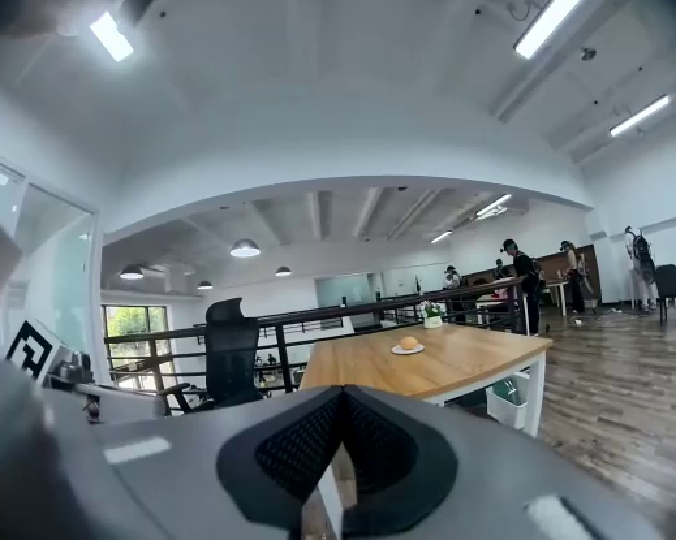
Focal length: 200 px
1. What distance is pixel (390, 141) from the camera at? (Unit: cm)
~182.0cm
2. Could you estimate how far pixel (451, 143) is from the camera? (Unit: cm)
~190.3cm
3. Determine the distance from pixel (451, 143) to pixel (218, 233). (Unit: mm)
~5719mm
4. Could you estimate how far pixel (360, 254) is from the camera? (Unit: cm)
~662.3cm
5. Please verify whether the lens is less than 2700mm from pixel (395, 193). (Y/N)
N
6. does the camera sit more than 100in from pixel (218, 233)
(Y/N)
Y
